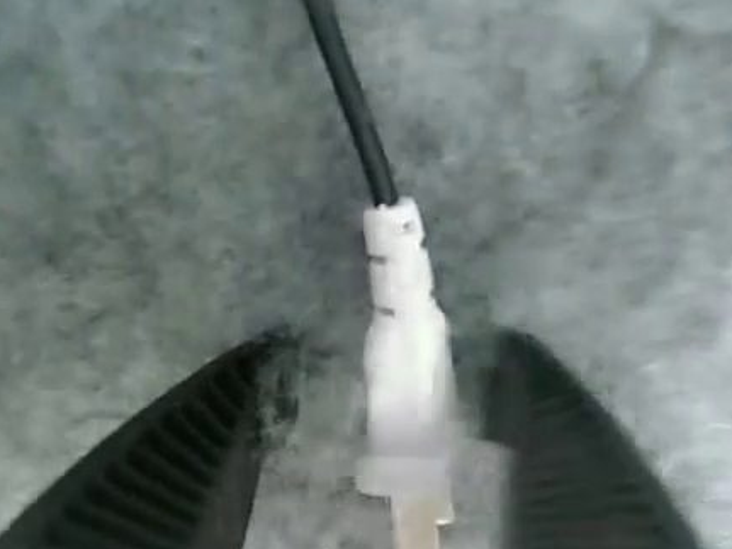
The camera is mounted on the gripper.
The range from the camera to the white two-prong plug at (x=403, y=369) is 11 cm.
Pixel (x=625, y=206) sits 11 cm from the camera.
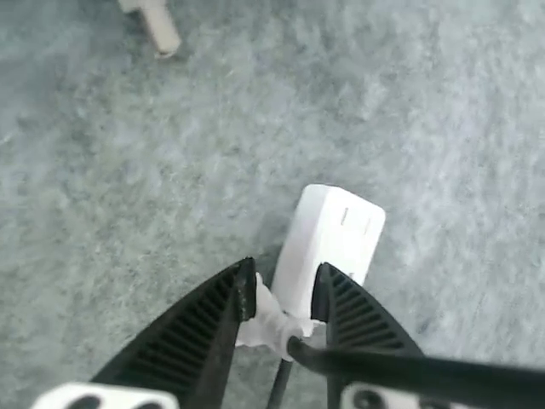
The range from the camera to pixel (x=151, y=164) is 12 cm.
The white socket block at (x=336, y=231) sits 14 cm from the camera.
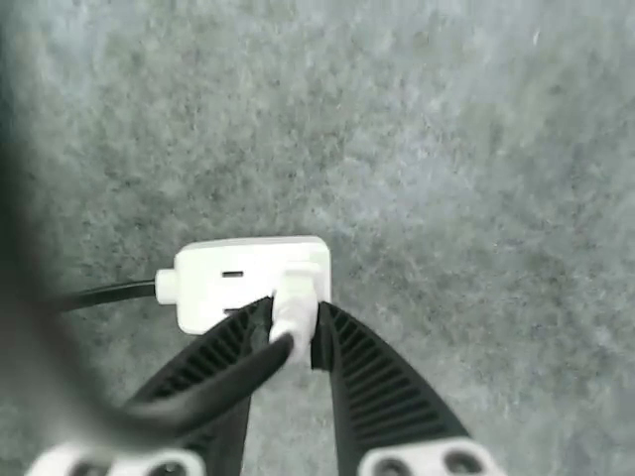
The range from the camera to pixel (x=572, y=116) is 15 cm.
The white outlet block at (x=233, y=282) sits 14 cm from the camera.
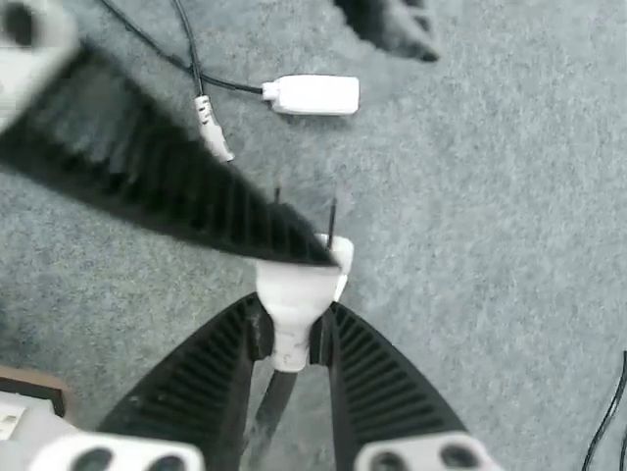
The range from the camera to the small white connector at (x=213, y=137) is 26 cm.
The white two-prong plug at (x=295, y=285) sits 11 cm from the camera.
